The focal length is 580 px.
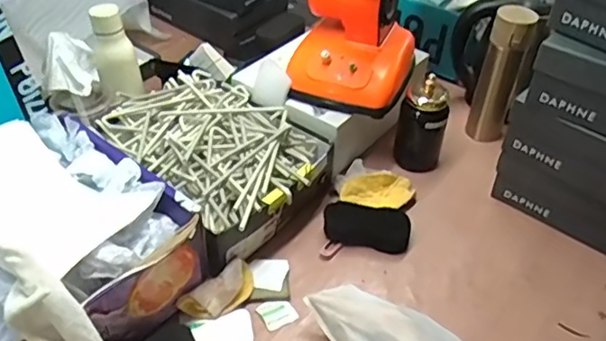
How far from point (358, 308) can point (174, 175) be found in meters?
0.32

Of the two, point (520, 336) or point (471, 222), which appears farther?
point (471, 222)

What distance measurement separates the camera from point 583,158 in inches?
30.97

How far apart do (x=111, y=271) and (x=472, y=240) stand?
1.679 ft

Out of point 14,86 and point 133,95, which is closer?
point 14,86

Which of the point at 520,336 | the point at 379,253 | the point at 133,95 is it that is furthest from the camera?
the point at 133,95

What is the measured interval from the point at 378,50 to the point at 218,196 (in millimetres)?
342

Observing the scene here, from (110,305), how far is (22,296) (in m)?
0.10

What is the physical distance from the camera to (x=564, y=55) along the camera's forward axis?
0.73m

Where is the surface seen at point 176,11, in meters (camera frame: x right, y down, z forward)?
(-0.283, -0.356, 1.293)

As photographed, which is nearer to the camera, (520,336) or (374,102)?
(520,336)

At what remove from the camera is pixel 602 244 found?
848 mm

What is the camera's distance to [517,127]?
83.2cm

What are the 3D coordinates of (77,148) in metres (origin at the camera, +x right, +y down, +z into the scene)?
(-0.305, -0.030, 0.781)

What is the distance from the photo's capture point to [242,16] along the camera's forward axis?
1.19 metres

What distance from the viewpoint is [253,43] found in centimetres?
123.4

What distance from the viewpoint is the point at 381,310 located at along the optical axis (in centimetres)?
68.0

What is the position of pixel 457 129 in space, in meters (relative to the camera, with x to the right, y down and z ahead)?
(0.283, -0.075, 1.061)

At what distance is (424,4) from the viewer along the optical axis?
1123mm

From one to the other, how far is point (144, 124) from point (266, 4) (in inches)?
17.41

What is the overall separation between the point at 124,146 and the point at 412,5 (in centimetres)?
61.5

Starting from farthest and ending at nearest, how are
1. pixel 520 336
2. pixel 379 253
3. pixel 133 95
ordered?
pixel 133 95 → pixel 379 253 → pixel 520 336

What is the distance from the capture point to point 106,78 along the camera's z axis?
37.07 inches
